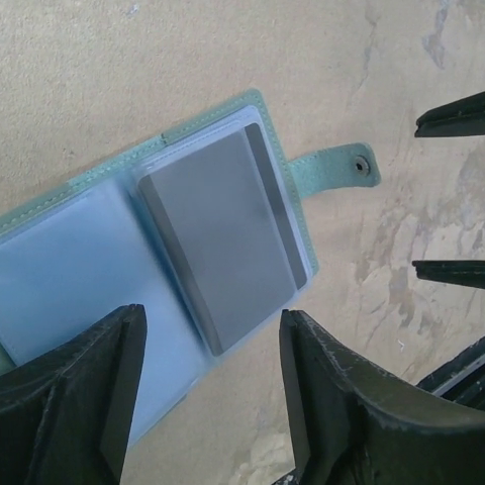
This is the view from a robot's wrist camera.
(1) How far is the fingertip position from the teal wallet seen at [170, 229]?
A: 25 millimeters B: 42 millimeters
Solution: B
